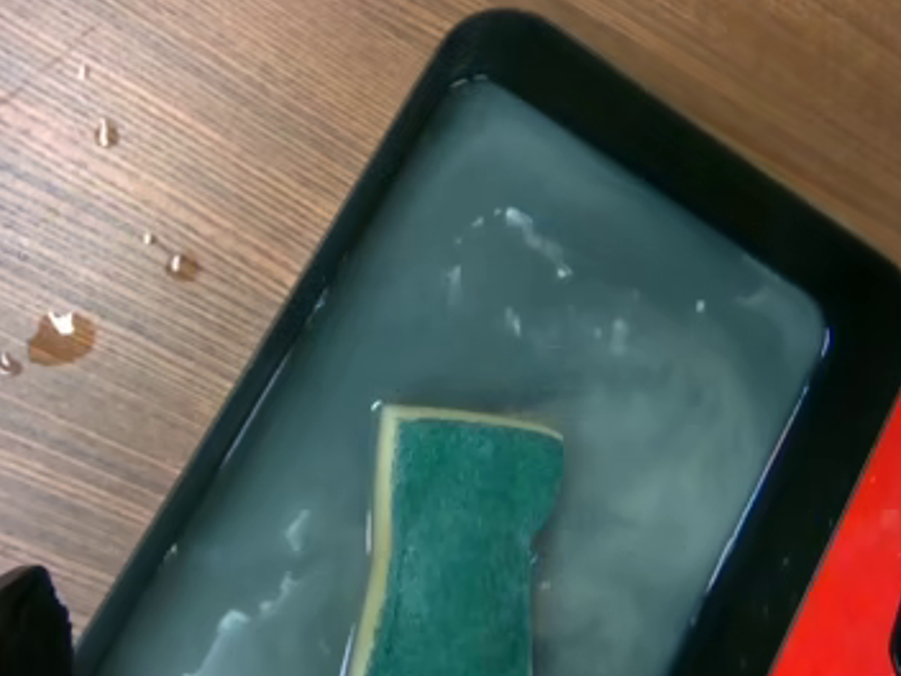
Estimate the left/right move needed to align the gripper with the green sponge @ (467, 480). Measure in mm.
Answer: 4 mm left
how far ahead along the gripper direction is the green sponge
Measure in mm.
Answer: 132 mm
